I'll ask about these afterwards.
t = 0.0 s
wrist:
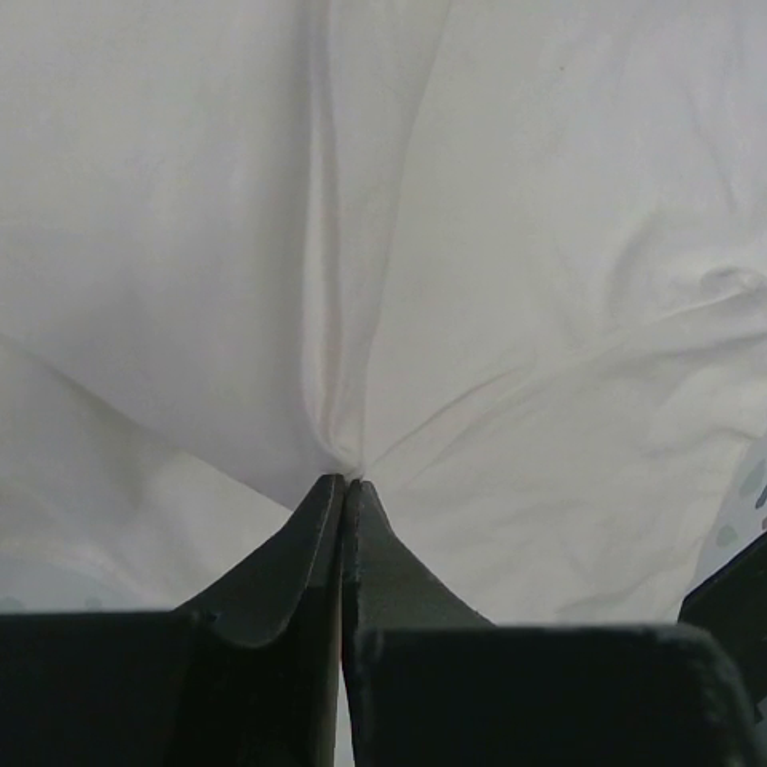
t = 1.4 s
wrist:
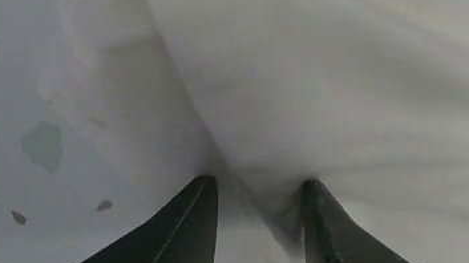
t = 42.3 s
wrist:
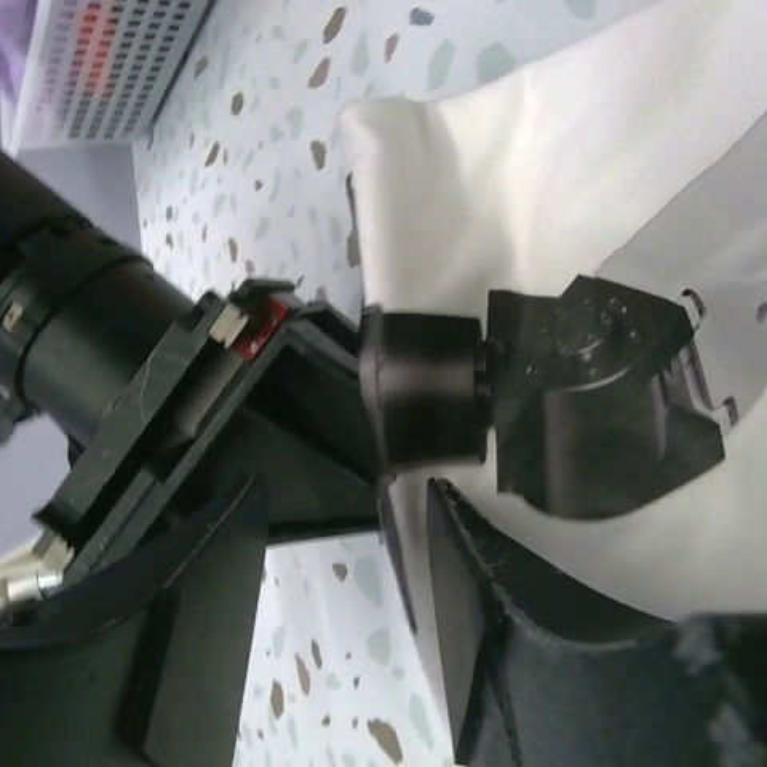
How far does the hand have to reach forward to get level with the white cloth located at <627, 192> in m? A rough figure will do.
0.07 m
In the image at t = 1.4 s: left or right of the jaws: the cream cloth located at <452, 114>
right
